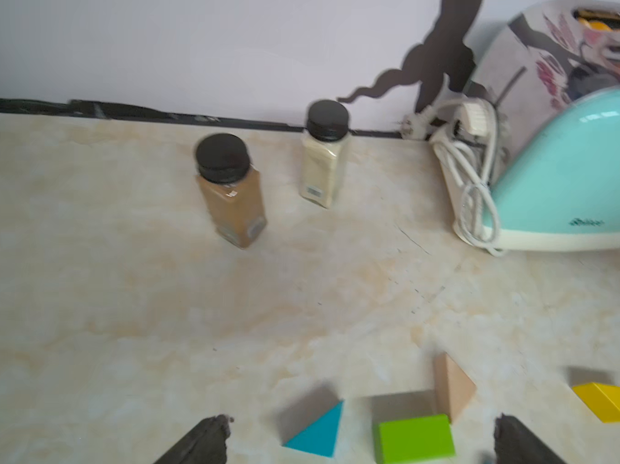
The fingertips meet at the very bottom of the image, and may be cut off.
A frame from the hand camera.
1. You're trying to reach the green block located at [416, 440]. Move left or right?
Looks like right.
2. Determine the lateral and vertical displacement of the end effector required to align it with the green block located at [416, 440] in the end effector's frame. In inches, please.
To center the green block located at [416, 440] on the tool axis, the gripper moves 2 inches to the right and 5 inches down.
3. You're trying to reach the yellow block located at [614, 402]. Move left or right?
Looks like right.
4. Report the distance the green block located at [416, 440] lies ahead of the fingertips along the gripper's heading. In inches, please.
That'd be 4 inches.
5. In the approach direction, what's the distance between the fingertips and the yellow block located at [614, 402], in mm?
Roughly 138 millimetres ahead of the tips.
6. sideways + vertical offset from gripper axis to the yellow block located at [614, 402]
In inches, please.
It's 10 inches to the right and 6 inches down.
